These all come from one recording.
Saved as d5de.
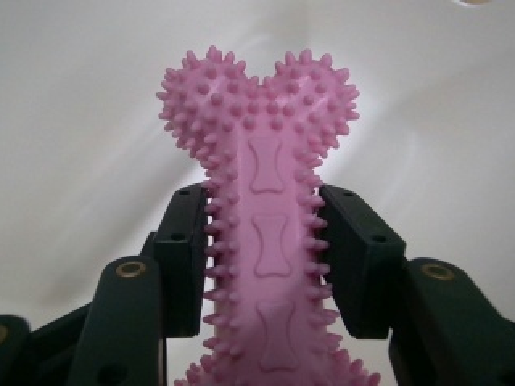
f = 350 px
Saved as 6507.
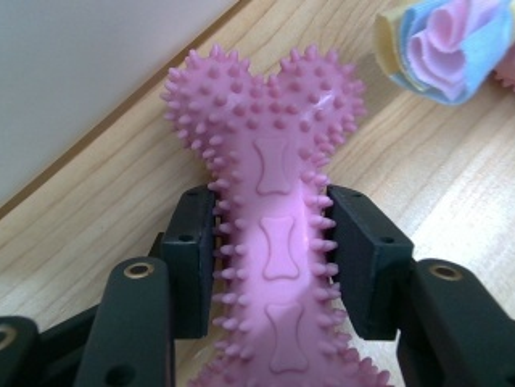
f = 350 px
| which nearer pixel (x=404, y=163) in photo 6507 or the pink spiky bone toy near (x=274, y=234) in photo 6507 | the pink spiky bone toy near (x=274, y=234) in photo 6507 |
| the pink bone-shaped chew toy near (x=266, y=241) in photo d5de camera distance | 83 millimetres |
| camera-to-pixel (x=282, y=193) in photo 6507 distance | 78 millimetres |
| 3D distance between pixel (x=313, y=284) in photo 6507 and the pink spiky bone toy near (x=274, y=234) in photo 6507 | 13 millimetres |
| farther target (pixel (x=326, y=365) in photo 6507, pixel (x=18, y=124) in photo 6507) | pixel (x=18, y=124) in photo 6507 |
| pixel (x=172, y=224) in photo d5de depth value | 78 millimetres |
